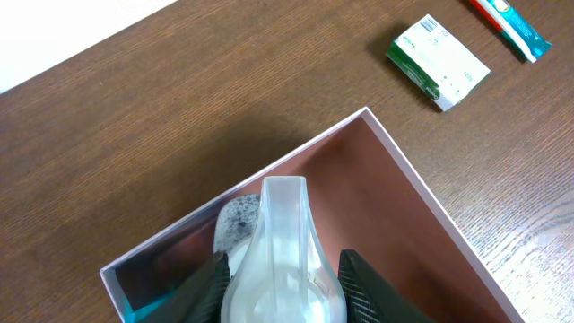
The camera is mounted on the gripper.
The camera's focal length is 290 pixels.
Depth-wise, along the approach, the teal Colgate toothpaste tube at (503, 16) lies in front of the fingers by 11.1 in.
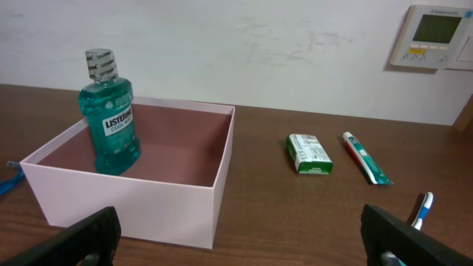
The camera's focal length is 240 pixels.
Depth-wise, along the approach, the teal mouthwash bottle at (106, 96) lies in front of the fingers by 8.4 in.
